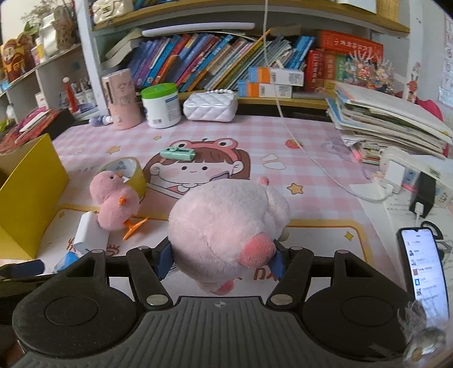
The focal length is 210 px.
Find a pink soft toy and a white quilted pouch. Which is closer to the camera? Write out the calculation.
Pink soft toy: pixel (224, 226), depth ≈ 10.8 cm
White quilted pouch: pixel (217, 105), depth ≈ 46.7 cm
Compare the depths: 10.8 < 46.7
Closer: pink soft toy
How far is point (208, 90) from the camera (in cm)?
59.1
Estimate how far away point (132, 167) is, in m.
0.34
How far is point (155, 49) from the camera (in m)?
0.53
